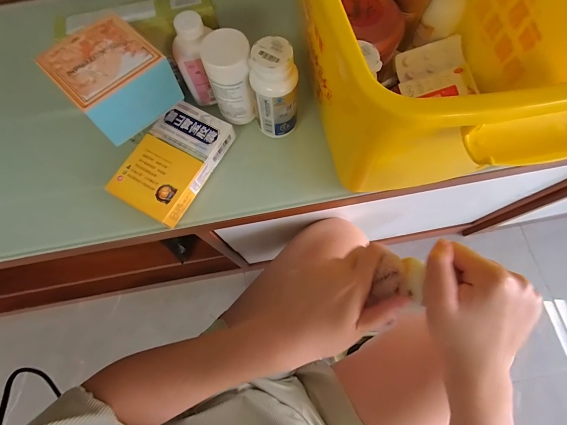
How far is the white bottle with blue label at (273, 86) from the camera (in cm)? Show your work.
Edge pixels: (273, 36), (273, 137)
Actual size ≈ 10.9 cm
Size in the image = 137 - 36 = 101 px
Focal length ≈ 290 px
Depth = focal length * actual size / size in the image = 290 * 10.9 / 101 = 31.3 cm
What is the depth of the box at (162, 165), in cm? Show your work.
Edge pixels: (205, 112), (138, 210)
Actual size ≈ 13.8 cm
Size in the image = sqrt((205 - 138)^2 + (210 - 112)^2) = 119 px
Depth = focal length * actual size / size in the image = 290 * 13.8 / 119 = 33.6 cm
